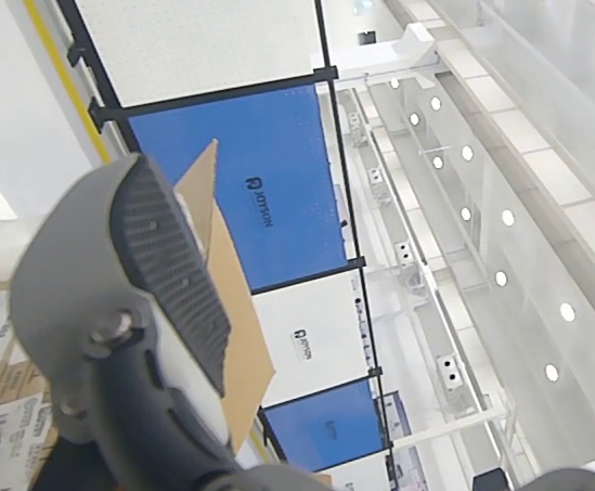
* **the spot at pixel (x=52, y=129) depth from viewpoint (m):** 2.3
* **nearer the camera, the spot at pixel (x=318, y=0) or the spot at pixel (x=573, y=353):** spot at pixel (x=318, y=0)
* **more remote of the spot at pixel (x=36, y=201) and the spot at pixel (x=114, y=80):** spot at pixel (x=114, y=80)
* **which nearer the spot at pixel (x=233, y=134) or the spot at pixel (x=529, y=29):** spot at pixel (x=233, y=134)
